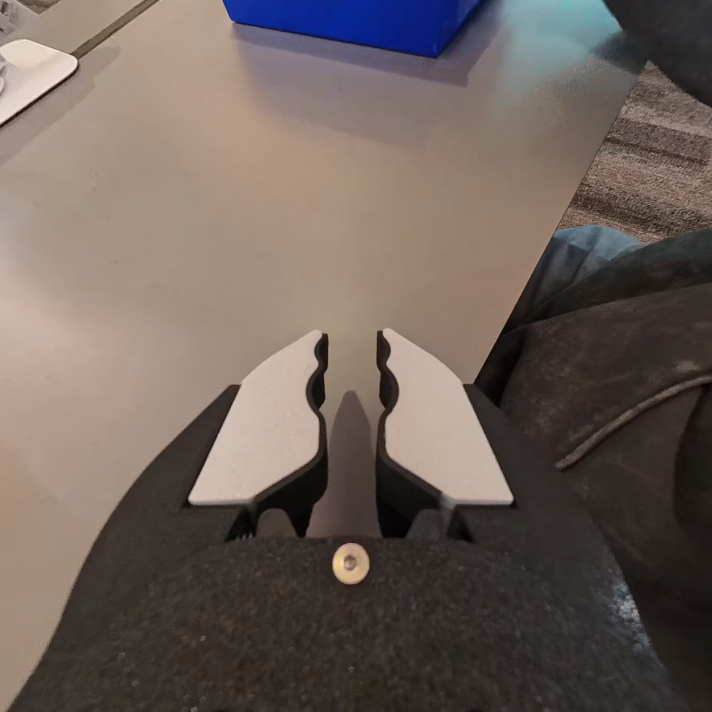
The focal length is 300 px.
What's the z-distance of point 513,49 from the camera in centimetres?
27.1 centimetres
Tell me the distance between point 33,192 and point 671,101. Report lengths in centimetres.
191.5 centimetres
Quick one: depth of point 671,101 in centimetres?
113.9 centimetres
Is it point 489,33 or point 503,192 that's farther from the camera?
Point 489,33
What depth does the camera see point 94,344 at in centimetres?
20.9 centimetres
Which is at a greater distance from the camera, point 33,192 or point 170,516?
Point 33,192
Could you tell me how far apart point 489,33 and point 513,49 really are in centimetres?
3.6 centimetres
